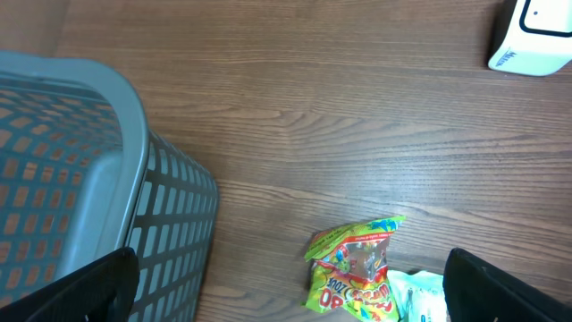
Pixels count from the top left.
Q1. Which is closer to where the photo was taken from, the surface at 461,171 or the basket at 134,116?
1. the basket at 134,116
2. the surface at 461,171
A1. 1. the basket at 134,116

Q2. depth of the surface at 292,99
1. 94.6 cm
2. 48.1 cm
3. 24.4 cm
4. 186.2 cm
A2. 2. 48.1 cm

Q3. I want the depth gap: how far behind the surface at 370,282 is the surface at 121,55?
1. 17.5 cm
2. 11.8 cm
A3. 1. 17.5 cm

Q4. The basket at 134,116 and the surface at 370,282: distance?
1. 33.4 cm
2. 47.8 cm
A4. 1. 33.4 cm

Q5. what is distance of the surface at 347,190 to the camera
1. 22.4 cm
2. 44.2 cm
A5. 2. 44.2 cm

